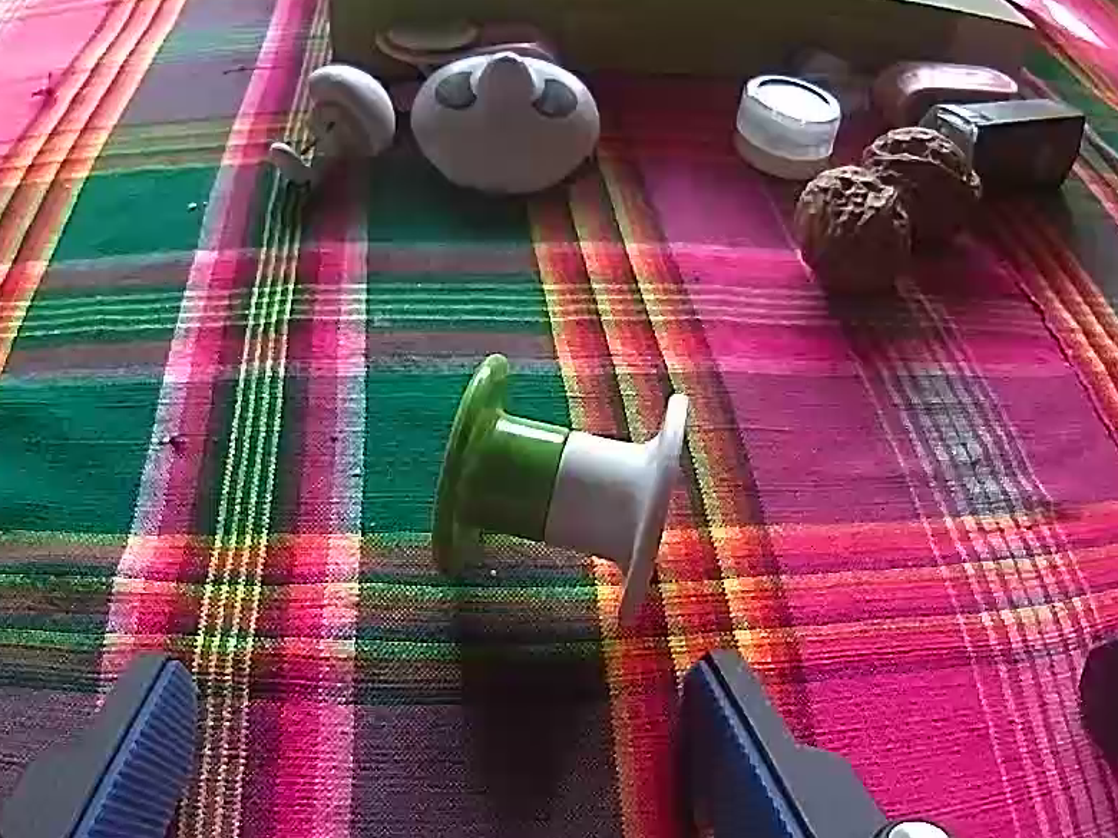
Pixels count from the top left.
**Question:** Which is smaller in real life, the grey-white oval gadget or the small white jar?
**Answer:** small white jar

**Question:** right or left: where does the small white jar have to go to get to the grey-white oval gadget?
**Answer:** left

